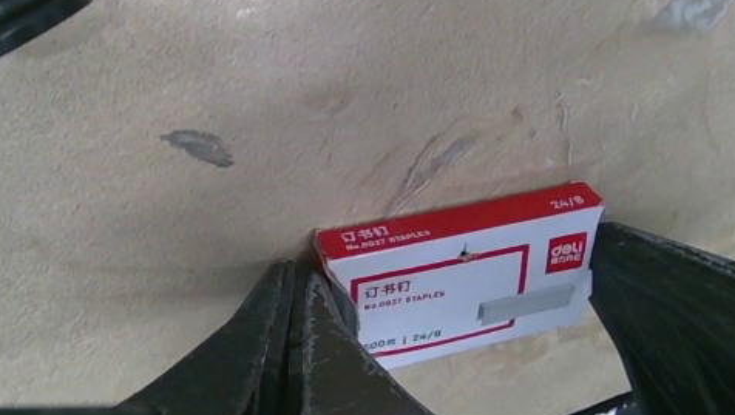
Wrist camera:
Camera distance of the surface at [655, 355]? It's roughly 5.9 in from the lens.
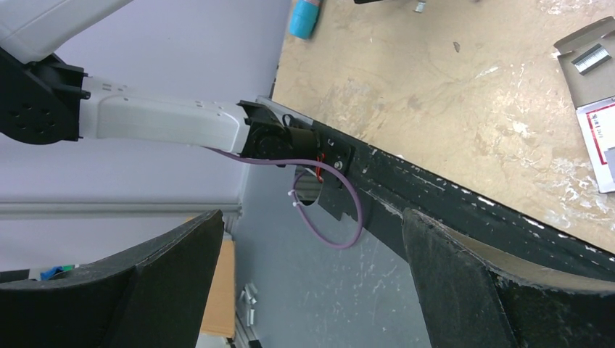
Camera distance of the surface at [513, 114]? It's roughly 11.7 in from the lens.
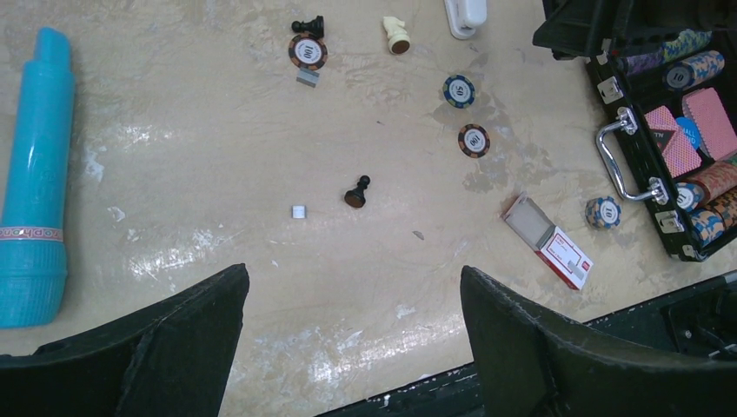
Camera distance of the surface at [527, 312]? It's roughly 3.8 in from the lens.
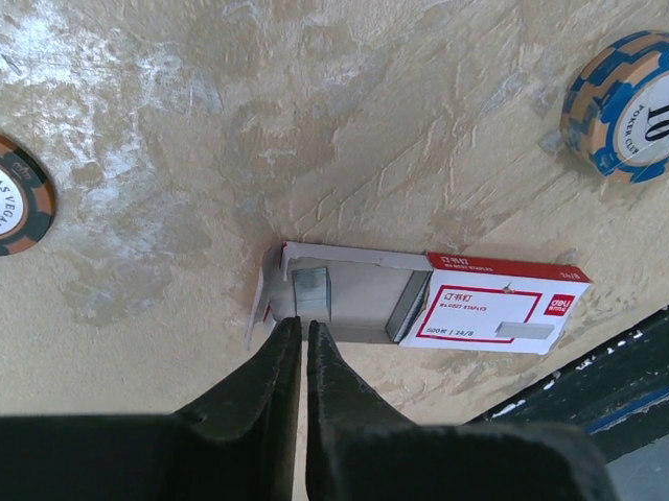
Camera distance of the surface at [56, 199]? It's roughly 4.9 in from the lens.
